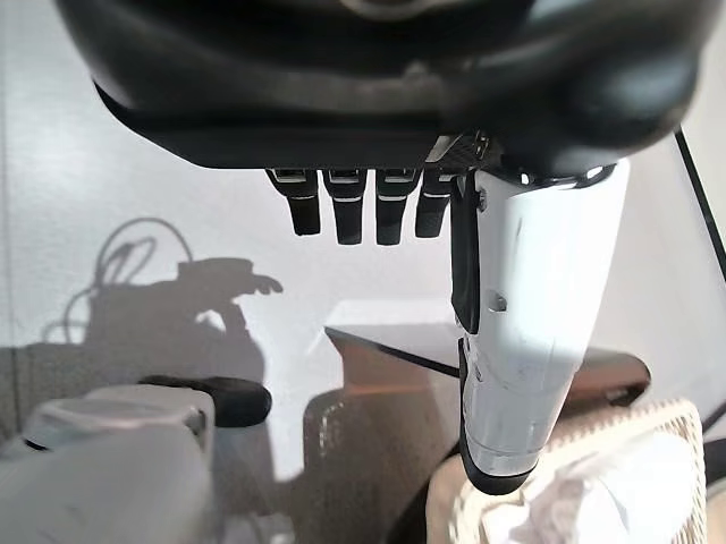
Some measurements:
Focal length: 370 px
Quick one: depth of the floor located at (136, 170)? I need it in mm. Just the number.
523
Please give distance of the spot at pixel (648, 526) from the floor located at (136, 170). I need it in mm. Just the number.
692
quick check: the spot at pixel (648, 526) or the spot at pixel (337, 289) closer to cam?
spot at pixel (648, 526)
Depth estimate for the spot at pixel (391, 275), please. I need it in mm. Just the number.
693
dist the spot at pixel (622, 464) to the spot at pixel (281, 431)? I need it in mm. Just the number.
428
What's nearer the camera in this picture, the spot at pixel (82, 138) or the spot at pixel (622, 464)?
spot at pixel (622, 464)
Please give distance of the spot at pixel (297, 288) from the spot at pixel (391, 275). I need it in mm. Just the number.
182
